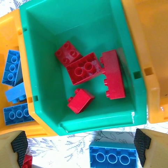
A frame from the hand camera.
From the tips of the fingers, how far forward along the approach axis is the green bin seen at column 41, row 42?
12.9 centimeters along the approach axis.
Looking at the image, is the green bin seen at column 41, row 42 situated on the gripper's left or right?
Confirmed: left.
